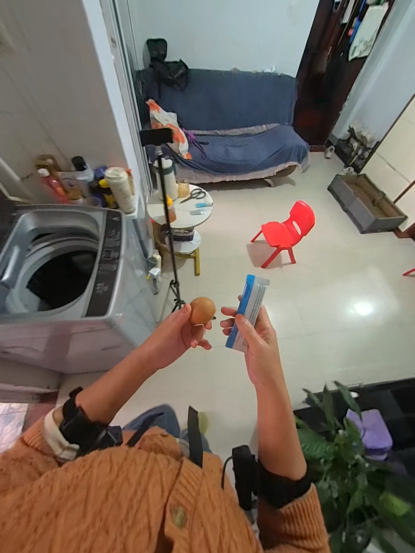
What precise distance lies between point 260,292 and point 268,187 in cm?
251.4

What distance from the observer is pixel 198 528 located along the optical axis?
0.696 ft

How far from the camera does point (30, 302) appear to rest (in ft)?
2.953

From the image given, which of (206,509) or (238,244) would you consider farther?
(238,244)

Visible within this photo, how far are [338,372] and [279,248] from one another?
3.291 ft

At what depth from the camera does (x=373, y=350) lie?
5.172 ft

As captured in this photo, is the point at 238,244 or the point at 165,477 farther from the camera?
the point at 238,244

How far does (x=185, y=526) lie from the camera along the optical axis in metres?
0.214

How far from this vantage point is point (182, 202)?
139.0 centimetres

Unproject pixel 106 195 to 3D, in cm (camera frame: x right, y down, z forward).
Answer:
(-45.9, -36.6, 92.3)

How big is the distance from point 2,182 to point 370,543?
164.4cm

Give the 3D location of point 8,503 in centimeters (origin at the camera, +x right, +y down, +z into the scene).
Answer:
(-15.8, 18.1, 16.1)

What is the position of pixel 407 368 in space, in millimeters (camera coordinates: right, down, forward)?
(1405, 644, 1425)

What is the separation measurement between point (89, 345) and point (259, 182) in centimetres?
245.1

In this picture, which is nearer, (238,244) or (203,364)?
(203,364)

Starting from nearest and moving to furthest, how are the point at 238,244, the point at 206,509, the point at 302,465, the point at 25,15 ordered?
1. the point at 206,509
2. the point at 302,465
3. the point at 25,15
4. the point at 238,244

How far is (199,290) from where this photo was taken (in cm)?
184.1

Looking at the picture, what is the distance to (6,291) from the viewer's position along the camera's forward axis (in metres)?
0.729

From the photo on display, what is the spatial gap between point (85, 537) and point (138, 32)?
289.6 centimetres

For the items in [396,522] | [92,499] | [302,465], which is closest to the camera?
[92,499]

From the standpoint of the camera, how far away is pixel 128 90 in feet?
4.813

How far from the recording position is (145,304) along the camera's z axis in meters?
1.433

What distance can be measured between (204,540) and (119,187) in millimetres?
985
